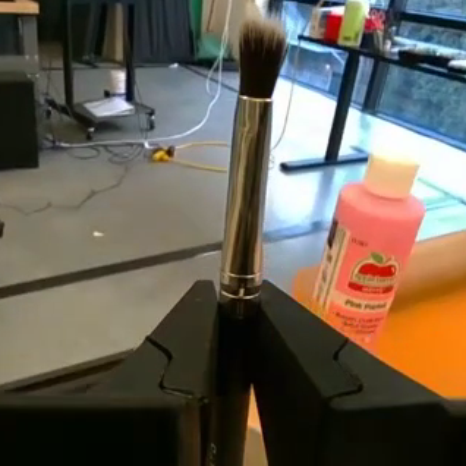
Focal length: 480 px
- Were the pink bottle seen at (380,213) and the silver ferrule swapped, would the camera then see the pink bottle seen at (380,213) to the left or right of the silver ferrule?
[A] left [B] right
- A
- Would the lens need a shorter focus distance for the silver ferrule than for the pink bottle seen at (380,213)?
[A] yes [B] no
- A
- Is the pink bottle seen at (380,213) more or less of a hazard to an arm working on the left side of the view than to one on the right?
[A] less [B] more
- A
